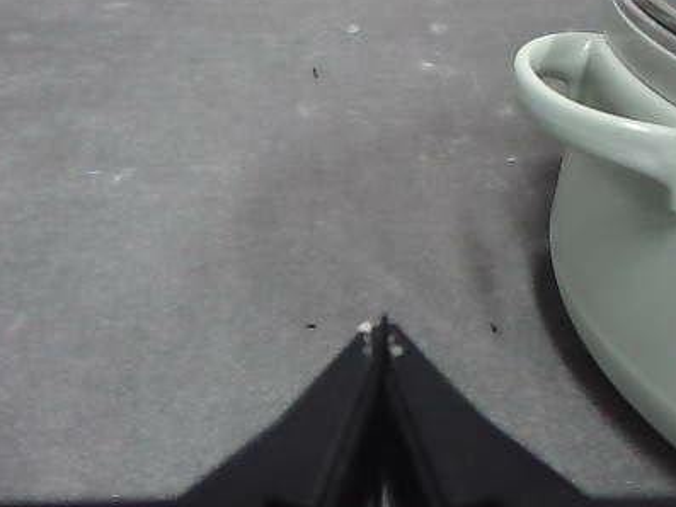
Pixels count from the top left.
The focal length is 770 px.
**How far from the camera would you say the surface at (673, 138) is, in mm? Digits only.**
186

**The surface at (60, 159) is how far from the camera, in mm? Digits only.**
412

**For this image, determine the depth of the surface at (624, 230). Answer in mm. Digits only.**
228

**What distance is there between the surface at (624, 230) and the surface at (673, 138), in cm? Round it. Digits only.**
5

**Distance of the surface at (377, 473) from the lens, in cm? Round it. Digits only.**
12

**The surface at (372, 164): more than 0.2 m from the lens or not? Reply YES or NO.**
YES

